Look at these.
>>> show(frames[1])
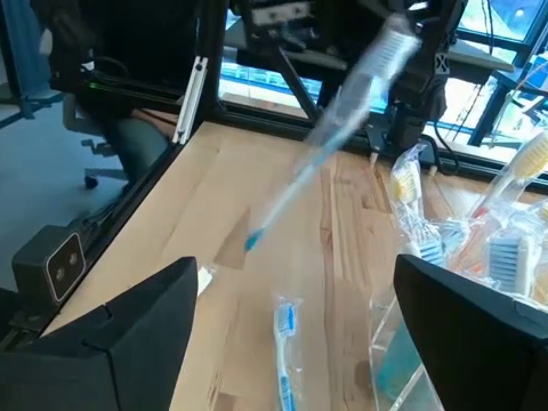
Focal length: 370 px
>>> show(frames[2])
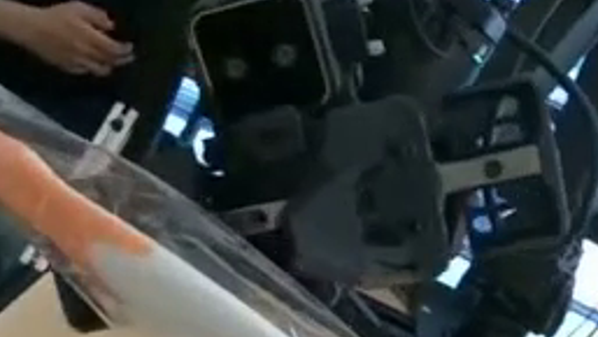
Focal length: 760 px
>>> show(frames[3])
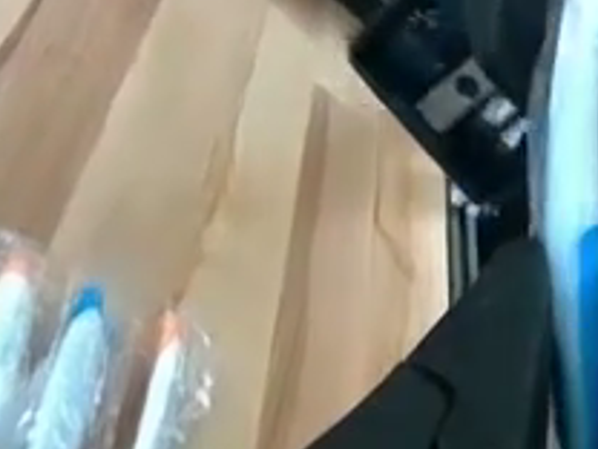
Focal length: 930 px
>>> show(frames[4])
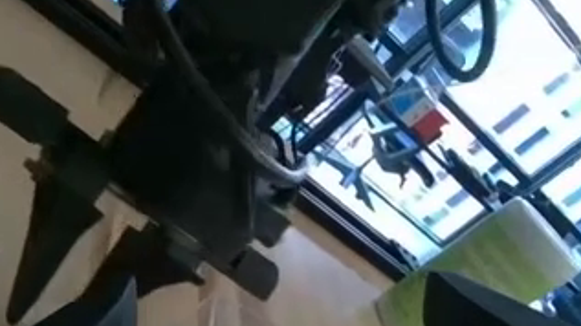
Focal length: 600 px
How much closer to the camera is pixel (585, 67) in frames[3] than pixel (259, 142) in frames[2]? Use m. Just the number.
0.16
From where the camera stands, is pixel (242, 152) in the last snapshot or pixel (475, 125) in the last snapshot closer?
pixel (242, 152) in the last snapshot
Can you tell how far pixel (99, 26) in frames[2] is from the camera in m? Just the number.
1.13
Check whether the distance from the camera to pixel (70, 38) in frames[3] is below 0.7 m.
Yes
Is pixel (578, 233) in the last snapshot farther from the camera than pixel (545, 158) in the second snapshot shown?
Yes
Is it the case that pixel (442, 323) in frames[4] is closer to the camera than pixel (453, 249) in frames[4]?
Yes
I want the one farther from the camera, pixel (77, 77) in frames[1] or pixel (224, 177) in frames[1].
pixel (77, 77) in frames[1]
